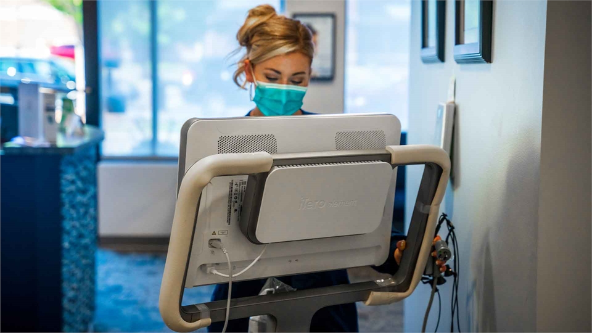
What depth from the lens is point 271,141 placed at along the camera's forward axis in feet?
3.94

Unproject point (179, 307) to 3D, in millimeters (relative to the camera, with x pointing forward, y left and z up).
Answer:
(1183, 219, -264)

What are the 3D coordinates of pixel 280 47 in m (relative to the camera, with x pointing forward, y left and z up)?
(1.70, 0.04, 0.32)

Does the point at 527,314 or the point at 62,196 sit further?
the point at 62,196

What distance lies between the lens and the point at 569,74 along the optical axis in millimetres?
1230

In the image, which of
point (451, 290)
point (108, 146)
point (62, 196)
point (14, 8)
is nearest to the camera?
point (451, 290)

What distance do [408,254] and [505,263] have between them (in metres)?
0.24

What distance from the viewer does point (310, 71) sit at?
1795 millimetres

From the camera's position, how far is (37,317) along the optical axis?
9.62ft

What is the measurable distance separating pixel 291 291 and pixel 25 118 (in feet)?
7.22

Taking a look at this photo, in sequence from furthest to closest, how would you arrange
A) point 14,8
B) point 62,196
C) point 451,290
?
point 14,8 → point 62,196 → point 451,290

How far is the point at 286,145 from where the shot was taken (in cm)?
121

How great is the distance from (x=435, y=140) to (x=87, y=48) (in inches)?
163

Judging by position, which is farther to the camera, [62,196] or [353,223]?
[62,196]

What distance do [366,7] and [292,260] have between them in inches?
186

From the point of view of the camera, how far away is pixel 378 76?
5777mm

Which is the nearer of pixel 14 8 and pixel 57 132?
pixel 57 132

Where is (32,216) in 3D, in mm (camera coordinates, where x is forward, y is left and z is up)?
(2898, 1211, -231)

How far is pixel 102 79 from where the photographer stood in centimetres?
545

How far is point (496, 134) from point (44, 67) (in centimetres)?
382

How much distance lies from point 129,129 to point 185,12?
112 centimetres

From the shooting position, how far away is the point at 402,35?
5793 millimetres

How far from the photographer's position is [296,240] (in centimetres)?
122
